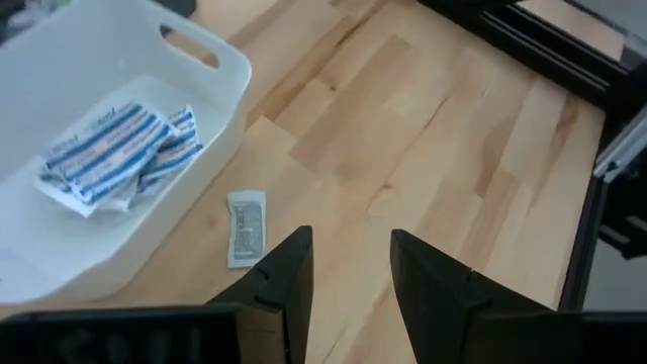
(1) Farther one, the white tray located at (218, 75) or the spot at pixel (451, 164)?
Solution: The spot at pixel (451, 164).
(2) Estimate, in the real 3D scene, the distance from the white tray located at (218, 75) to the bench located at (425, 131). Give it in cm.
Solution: 20.8 centimeters.
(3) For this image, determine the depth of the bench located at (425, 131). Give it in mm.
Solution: 342 millimeters.
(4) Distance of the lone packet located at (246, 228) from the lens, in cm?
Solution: 26.2 centimeters.
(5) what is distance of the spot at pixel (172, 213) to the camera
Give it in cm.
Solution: 23.7 centimeters.
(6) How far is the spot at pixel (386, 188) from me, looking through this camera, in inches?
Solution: 12.0 inches.
